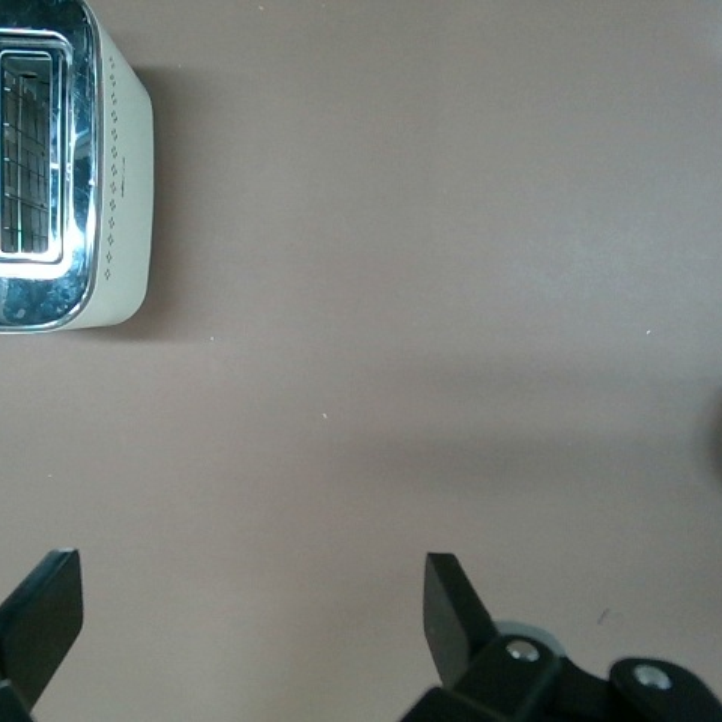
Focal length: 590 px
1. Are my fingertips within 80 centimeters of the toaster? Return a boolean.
True
